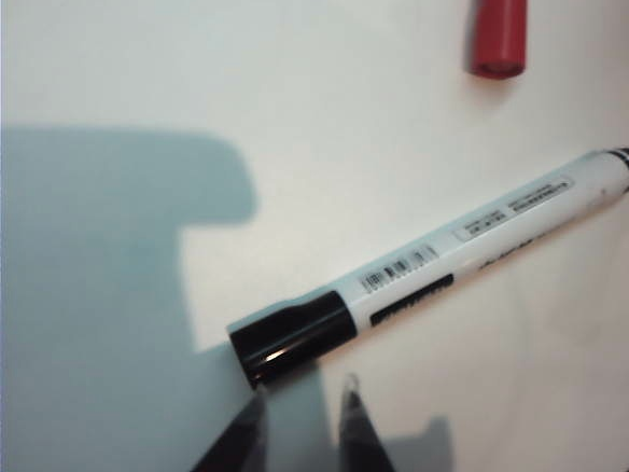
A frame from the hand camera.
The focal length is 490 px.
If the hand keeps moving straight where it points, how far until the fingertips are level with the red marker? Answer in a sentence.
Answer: The red marker is 9.4 cm ahead.
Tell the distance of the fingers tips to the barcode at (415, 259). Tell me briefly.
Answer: My estimate: 6.0 cm.
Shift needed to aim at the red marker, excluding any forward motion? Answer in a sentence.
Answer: The move is 5.4 cm right and 4.9 cm up.
